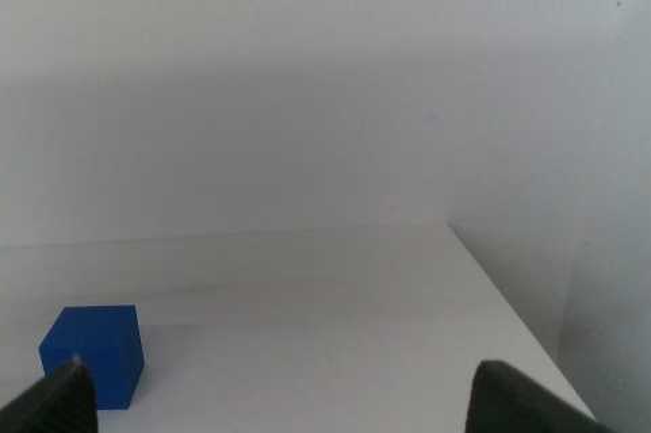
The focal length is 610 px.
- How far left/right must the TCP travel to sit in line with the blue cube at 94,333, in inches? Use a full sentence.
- The side-to-side move that centers the gripper on the blue cube at 94,333 is 4.3 inches left.
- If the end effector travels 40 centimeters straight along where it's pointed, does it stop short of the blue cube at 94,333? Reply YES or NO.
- NO
